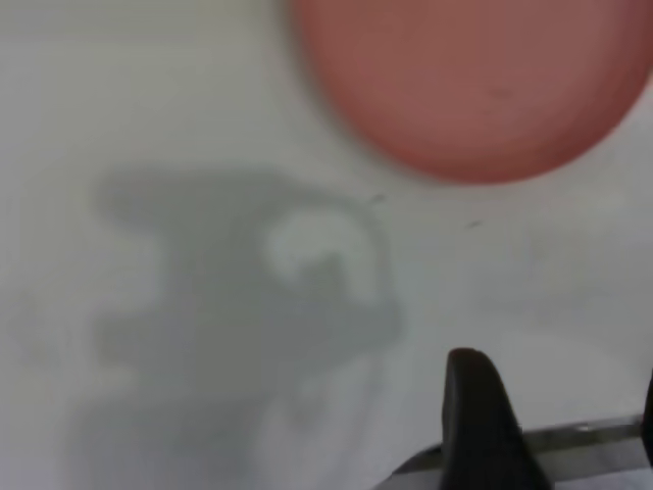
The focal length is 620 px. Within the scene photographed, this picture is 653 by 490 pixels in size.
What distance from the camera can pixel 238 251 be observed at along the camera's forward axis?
0.322 m

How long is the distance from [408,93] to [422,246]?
8.1 cm

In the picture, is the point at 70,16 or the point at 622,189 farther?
the point at 622,189

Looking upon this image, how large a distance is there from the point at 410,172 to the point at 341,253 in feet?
0.188

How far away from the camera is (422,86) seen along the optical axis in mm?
330

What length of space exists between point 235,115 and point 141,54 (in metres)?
0.053

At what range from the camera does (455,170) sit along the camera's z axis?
334 mm

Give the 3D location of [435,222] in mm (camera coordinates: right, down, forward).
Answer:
(55, -17, 338)

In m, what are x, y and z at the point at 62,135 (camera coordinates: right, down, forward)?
(-0.131, -0.057, 0.305)

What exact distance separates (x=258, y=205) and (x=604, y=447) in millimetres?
240

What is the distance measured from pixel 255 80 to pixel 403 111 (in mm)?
78

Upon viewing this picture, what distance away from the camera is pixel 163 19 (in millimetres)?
310

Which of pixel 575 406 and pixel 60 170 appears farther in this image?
pixel 575 406

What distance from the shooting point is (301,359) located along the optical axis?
13.02 inches

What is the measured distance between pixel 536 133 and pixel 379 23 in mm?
102

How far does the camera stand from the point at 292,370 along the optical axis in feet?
1.084

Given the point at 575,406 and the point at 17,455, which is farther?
the point at 575,406

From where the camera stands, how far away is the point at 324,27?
0.319 metres

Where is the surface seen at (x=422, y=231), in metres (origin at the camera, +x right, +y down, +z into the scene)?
(0.048, -0.012, 0.337)

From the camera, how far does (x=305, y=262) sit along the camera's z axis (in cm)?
32.8

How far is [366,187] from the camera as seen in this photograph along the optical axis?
330mm
